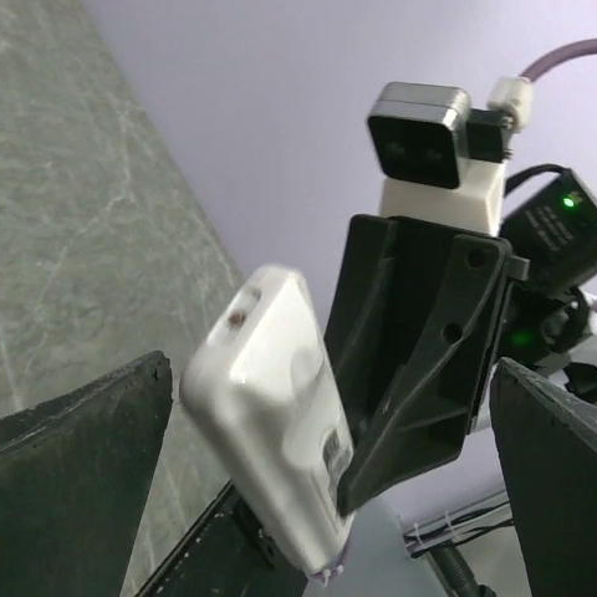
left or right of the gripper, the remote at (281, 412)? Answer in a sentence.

For alignment with the remote at (281, 412), the direction of travel is left.

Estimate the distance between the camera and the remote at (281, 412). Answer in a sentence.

Along the camera's viewing axis, the remote at (281, 412) is 140mm out.

